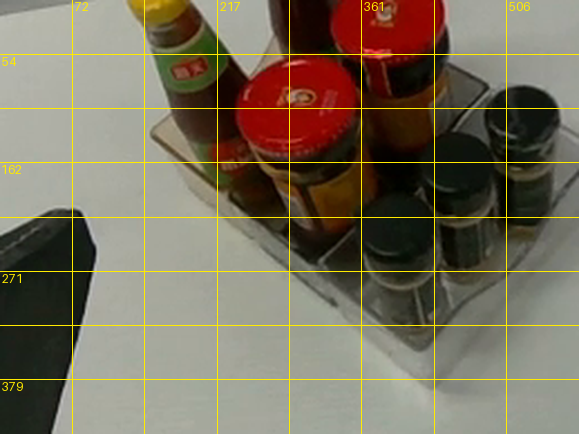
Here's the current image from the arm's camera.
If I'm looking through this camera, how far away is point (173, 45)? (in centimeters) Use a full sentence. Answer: Relative to the camera, point (173, 45) sits at a depth of 47.7 centimeters.
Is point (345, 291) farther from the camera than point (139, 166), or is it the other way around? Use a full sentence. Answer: From the camera's viewpoint, the farther of point (345, 291) and point (139, 166) is point (139, 166).
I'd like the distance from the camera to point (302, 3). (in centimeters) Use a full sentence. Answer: In camera coordinates, point (302, 3) has a depth of 52.6 centimeters.
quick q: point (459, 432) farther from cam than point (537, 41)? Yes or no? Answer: No
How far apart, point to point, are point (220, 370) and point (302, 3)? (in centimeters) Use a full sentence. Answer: The segment joining point (220, 370) and point (302, 3) has a length of 22.7 centimeters.
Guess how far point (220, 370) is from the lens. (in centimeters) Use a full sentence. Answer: The distance between the camera and point (220, 370) comes out to 54.9 centimeters.
